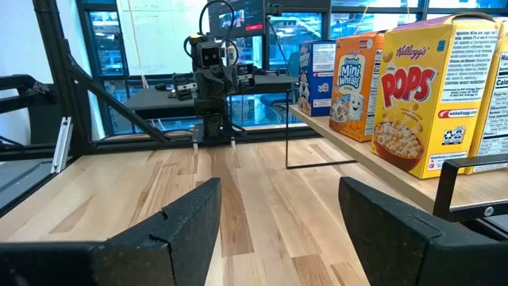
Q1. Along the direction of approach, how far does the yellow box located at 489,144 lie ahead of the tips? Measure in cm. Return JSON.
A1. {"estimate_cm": 8.9}

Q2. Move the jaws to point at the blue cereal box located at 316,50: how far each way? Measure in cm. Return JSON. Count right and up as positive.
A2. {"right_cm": 7.8, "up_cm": 5.1}

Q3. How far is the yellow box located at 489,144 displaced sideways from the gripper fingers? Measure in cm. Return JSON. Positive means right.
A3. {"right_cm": 16.7}

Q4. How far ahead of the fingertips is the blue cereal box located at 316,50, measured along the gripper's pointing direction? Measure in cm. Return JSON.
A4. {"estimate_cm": 33.1}

